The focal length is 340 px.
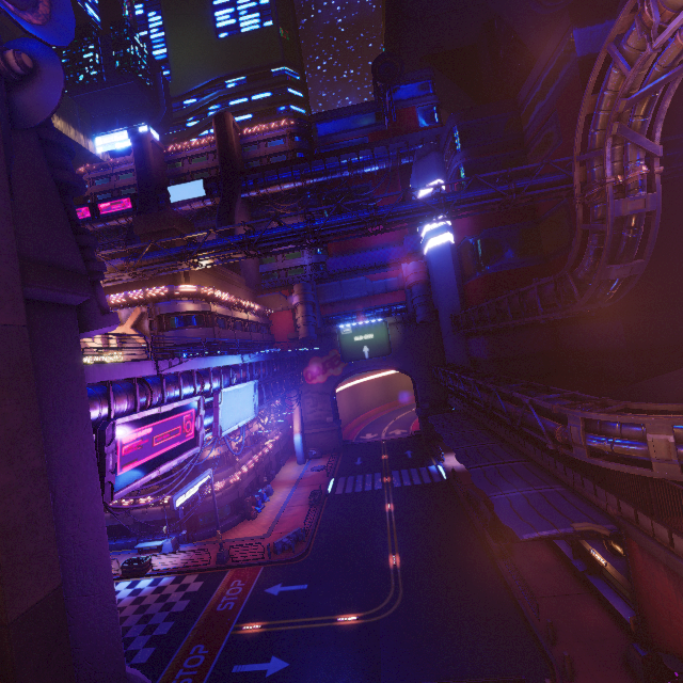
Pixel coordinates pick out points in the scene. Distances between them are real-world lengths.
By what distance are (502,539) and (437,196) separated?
80.5 feet

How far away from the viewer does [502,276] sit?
1580 inches

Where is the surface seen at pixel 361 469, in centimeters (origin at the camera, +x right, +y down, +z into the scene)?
(248, 1600, 4284)

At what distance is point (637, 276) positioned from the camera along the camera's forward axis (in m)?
16.5

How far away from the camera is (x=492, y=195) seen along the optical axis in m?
24.8

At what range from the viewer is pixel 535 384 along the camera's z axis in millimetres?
22453

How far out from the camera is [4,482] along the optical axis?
731 cm

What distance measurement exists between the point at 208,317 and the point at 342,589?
25358mm

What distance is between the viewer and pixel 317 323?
1962 inches

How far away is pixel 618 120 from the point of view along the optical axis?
1478 centimetres

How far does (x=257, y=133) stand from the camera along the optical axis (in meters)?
63.4

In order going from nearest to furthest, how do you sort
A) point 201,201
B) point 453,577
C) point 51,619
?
point 51,619
point 453,577
point 201,201

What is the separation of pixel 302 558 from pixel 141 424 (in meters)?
17.9

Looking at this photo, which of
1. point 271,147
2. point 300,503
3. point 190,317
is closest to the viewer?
point 190,317

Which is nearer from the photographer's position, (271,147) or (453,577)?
(453,577)

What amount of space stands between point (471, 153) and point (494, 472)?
36.8m

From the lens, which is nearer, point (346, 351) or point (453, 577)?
point (453, 577)

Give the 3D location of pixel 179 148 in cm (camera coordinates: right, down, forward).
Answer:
(-3039, -3621, 6419)

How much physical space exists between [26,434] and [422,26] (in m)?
84.1

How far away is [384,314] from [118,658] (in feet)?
154

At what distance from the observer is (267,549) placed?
85.7ft

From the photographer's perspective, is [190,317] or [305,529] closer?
[305,529]

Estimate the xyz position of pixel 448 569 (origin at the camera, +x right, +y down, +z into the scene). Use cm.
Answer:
(691, 1468, 2200)
